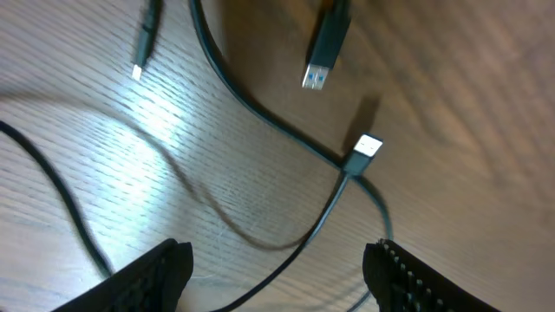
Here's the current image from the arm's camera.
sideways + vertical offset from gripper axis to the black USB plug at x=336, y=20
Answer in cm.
2.9 right, then 7.2 up
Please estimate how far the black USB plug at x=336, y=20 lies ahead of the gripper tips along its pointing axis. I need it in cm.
8.4
